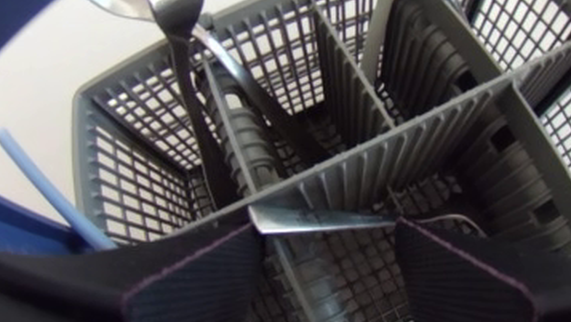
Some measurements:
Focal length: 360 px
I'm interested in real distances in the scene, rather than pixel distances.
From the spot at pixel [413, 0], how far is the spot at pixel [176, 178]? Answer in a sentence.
From the spot at pixel [413, 0] to the spot at pixel [176, 178] it is 6.4 in.
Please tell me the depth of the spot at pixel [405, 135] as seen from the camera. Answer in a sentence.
The camera's distance to the spot at pixel [405, 135] comes out to 4.3 in.
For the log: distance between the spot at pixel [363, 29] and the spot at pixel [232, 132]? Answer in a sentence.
The spot at pixel [232, 132] lies at a distance from the spot at pixel [363, 29] of about 3.2 in.
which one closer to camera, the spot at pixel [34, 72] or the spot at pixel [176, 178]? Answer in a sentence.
For the spot at pixel [34, 72] versus the spot at pixel [176, 178], closer to the camera is the spot at pixel [176, 178].
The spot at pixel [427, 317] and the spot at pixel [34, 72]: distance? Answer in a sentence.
distance from the spot at pixel [427, 317] to the spot at pixel [34, 72] is roughly 15.9 in
